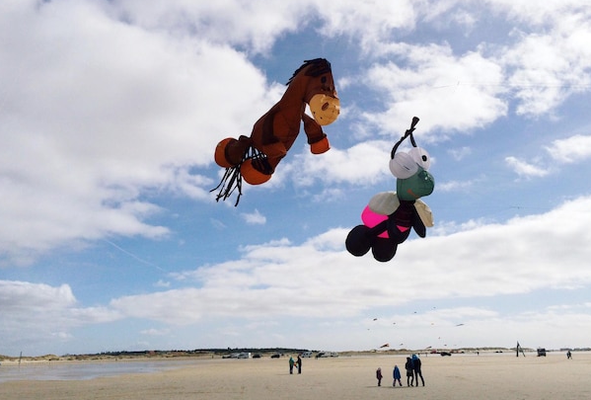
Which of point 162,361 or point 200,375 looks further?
point 162,361

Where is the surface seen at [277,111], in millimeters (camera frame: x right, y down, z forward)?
(-243, -1219, 6280)

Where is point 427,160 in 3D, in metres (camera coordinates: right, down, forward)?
(1.78, -0.54, 6.18)

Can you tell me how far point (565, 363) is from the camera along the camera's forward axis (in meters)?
36.2

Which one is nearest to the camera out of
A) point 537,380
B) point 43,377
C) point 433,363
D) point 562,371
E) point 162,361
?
point 537,380

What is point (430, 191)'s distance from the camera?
6.32m

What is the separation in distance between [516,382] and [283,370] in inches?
654

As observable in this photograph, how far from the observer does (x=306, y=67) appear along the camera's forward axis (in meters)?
6.08

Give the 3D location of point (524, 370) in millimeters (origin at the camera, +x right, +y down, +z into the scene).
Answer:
(13508, 10058, 27100)

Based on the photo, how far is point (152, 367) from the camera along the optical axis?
4672 centimetres

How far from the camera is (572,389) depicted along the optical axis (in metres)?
16.5

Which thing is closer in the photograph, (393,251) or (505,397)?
(393,251)

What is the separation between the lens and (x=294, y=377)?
24.6 m

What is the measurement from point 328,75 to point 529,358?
58.1 m

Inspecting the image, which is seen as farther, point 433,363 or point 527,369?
point 433,363

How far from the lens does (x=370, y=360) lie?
169 ft

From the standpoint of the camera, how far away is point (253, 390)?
59.8 ft

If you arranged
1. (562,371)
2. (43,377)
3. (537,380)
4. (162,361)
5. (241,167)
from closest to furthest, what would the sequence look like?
1. (241,167)
2. (537,380)
3. (562,371)
4. (43,377)
5. (162,361)

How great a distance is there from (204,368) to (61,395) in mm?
23076

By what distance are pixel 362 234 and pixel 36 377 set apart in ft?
112

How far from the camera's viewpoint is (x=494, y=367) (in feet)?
102

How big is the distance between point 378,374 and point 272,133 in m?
15.3

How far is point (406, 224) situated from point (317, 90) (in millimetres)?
2456
